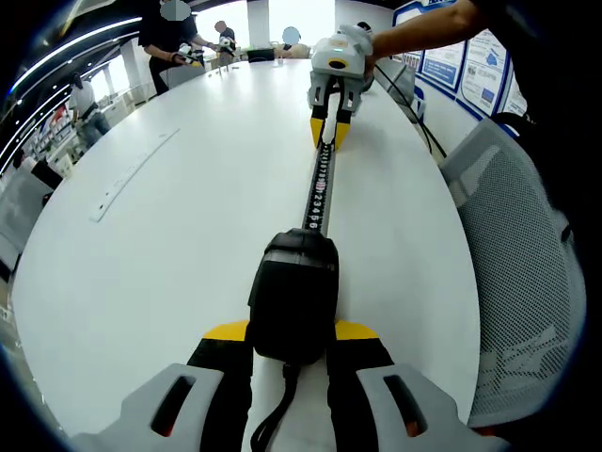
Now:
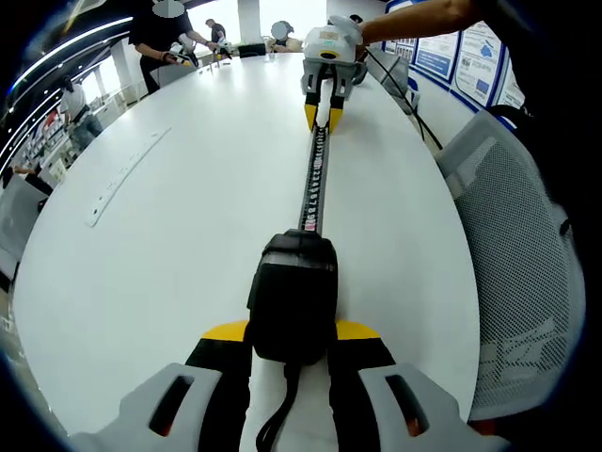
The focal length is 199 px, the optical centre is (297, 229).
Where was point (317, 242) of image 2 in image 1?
[319, 241]
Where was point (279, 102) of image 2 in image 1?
[287, 107]
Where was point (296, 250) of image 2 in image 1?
[299, 248]
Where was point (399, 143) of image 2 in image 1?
[403, 151]
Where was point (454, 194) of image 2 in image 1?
[457, 201]
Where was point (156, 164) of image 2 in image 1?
[164, 164]
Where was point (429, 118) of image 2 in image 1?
[434, 126]
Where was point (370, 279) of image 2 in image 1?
[371, 282]
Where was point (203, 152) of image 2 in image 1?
[211, 154]
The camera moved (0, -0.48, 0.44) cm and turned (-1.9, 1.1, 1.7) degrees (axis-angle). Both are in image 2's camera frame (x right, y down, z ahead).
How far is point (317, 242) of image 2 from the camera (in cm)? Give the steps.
Same point in image 1: (319, 241)
Lens distortion: small
Without the rotation = (319, 241) rotated by (1.9, -1.1, -1.7) degrees = (315, 234)
Disparity in y = 234 - 242 = -8 px, too small to triangulate
Depth by eye: about 10.1 cm
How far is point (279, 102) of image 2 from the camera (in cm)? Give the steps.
Same point in image 1: (287, 107)
Lens distortion: too large to triangulate
Depth by eye: about 42.3 cm
